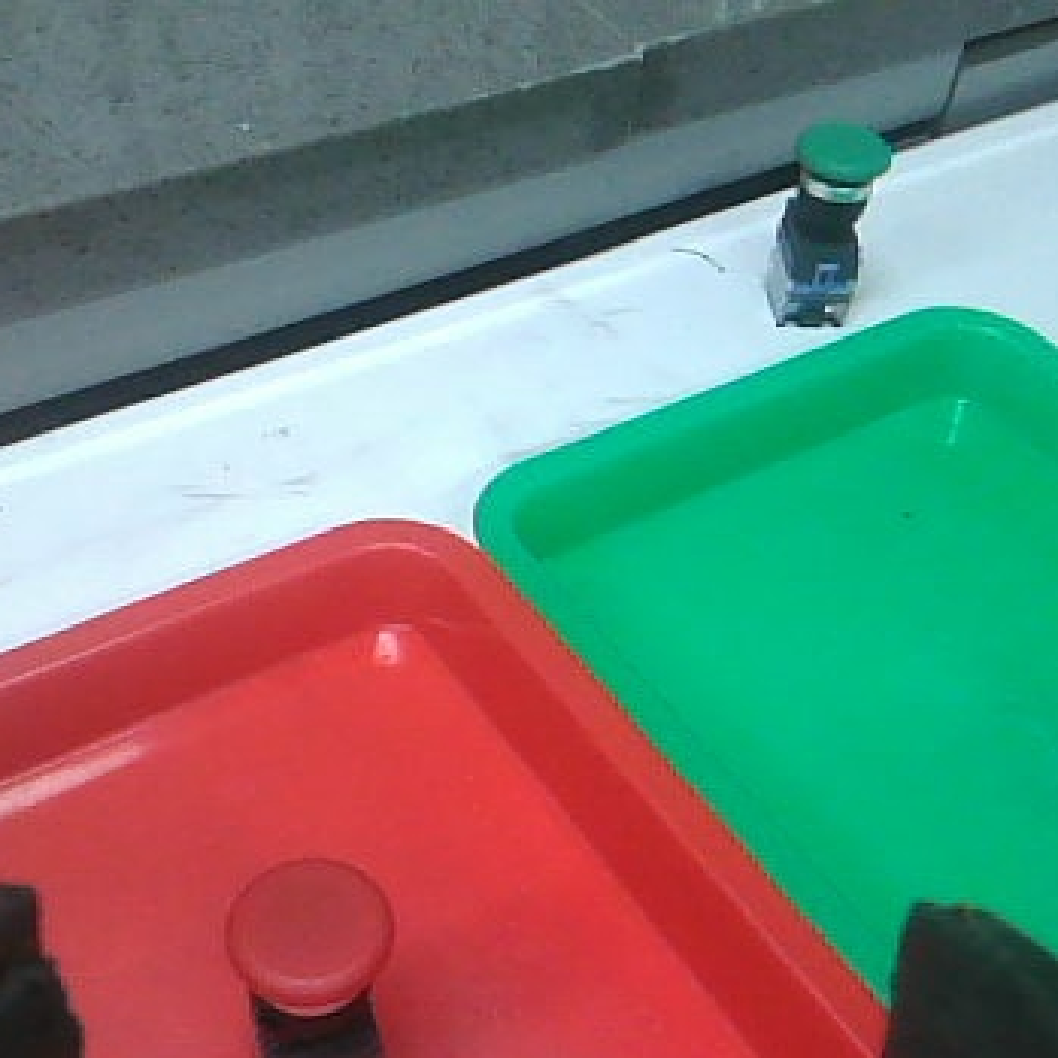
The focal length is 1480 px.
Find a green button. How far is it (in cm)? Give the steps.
Position in the image: (844, 153)
Opposite edges: (798, 154), (889, 154)
Apparent span = 889 − 798 = 91 px
Real span ≈ 3.7 cm
Distance = focal length × real span / apparent span = 1480 × 3.7 / 91 = 60.2 cm
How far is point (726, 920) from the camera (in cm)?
40.1
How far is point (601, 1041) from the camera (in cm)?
40.0
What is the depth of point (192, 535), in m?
0.529
